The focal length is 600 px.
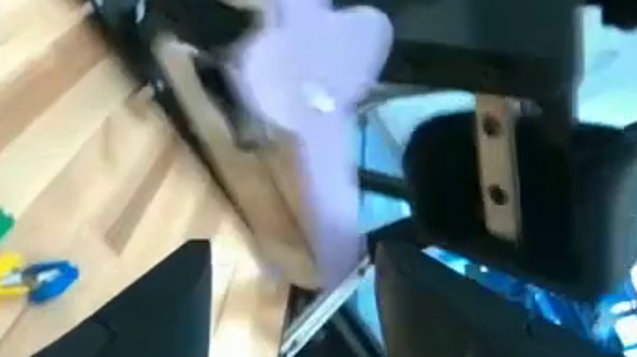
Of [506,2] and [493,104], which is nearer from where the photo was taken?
[506,2]

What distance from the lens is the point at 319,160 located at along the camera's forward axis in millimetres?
108

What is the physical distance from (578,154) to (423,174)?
0.154ft

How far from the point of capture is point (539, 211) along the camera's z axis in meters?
0.163

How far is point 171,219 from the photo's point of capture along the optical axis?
59.6cm

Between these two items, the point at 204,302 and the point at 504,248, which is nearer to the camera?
the point at 204,302

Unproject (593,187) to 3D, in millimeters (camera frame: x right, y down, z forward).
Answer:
(64, 2, 151)

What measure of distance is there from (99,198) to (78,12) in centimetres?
21.6

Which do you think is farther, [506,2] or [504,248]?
[504,248]

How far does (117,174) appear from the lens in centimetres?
54.3

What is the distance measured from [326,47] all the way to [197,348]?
0.186ft

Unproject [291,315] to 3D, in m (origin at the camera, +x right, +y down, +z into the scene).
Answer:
(-0.036, 0.169, 0.751)

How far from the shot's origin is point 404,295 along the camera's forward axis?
93 millimetres

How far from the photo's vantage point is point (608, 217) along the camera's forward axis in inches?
5.99

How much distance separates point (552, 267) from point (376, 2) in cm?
8.6

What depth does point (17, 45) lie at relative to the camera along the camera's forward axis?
1.603 ft

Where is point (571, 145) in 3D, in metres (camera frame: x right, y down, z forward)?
(0.060, -0.008, 0.153)

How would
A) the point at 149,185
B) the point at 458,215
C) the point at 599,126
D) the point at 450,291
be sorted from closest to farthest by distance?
the point at 450,291, the point at 599,126, the point at 458,215, the point at 149,185

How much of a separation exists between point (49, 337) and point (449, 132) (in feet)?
1.109

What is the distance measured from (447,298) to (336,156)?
0.037 meters

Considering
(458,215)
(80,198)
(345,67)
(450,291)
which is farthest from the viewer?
(80,198)

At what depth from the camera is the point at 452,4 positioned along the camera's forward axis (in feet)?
0.413

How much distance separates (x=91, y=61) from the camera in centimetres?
57.7
